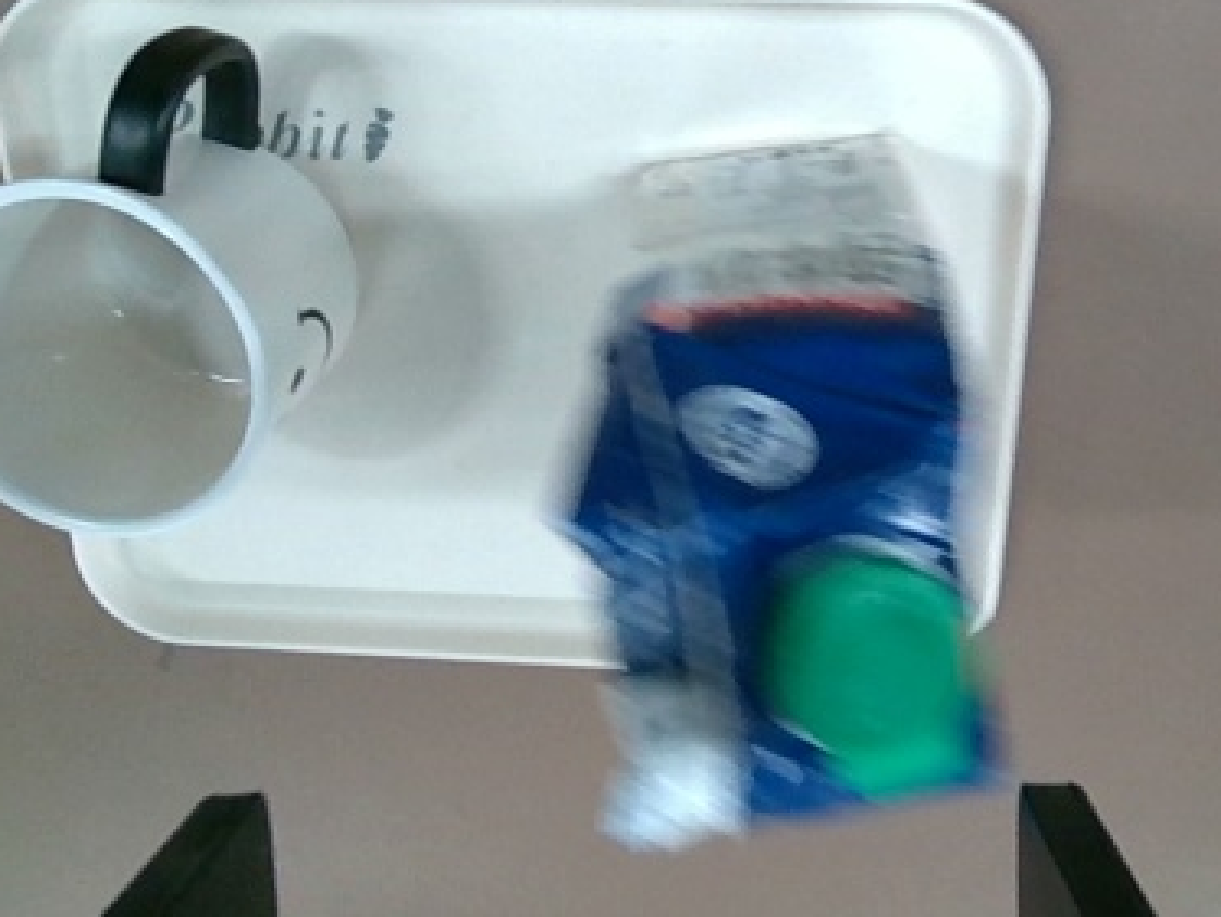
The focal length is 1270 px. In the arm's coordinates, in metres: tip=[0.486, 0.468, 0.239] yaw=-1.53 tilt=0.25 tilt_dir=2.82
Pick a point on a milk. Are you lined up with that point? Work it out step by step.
Milk: pixel (778, 527)
Going straight down, the gripper lands at: (699, 546)
Gap right in the picture ≈ 0.014 m
Gap up in the picture ≈ 0.003 m
Picture right, in the arm's axes = (cos(yaw), sin(yaw)) = (cos(-1.53), sin(-1.53)) = (0.041, -0.999)
Picture up, in the arm's axes = (-sin(yaw), cos(yaw)) = (0.999, 0.041)
Move = gap right · picture right + gap up · picture up = 0.014 · (0.041, -0.999) + 0.003 · (0.999, 0.041) = (0.004, -0.014) m
New position = tip + move = (0.486, 0.468) + (0.004, -0.014) = (0.490, 0.454) m
Distance to move = √(0.004² + (-0.014)²) = 0.015 m
Lined up (within 0.02 m)? 0.015 < 0.02, so yes
